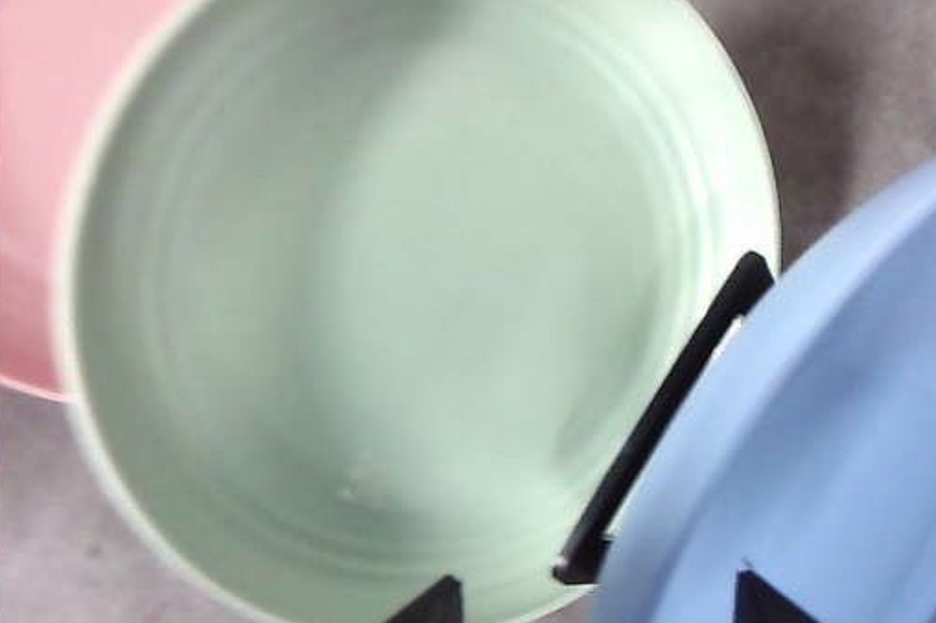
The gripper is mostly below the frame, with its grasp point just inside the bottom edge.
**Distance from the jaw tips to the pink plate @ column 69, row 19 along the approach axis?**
21 cm

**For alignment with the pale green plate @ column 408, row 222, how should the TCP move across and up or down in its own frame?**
left 5 cm, then up 4 cm

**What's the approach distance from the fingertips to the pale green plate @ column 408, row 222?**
13 cm

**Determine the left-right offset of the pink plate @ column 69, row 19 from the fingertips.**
left 18 cm

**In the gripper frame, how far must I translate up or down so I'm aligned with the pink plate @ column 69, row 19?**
up 9 cm

